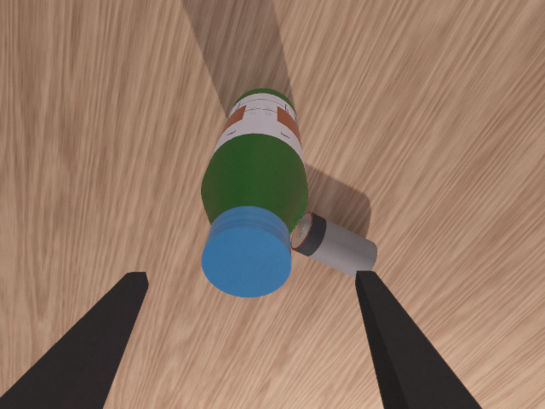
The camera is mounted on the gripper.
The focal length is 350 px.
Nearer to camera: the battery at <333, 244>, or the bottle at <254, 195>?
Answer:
the bottle
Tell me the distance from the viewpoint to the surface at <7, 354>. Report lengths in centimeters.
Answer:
38 centimeters
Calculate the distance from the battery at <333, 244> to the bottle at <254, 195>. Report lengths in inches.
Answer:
6 inches
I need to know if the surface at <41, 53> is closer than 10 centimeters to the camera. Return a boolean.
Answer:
false
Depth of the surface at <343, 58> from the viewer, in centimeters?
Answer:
22 centimeters
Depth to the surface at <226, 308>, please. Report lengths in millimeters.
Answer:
341 millimeters
